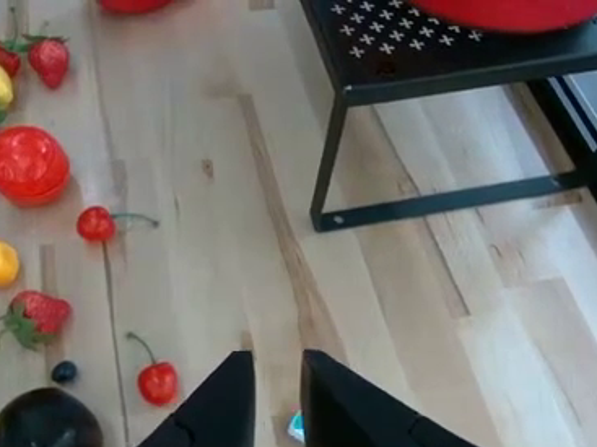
How far must the fingertips go to be at the black perforated stand located at <399, 56>? Tell me briefly.
Answer: Distance is 21.3 cm.
Where does the cherry located at <158, 376> sit laterally compared with the fingertips? Tell me briefly.
Answer: About 5.5 cm to the left.
Project the fingertip-to-cherry located at <158, 376> vector onto the approach axis: how long is it? Tell me briefly.
Answer: 17.6 cm from the fingertips.
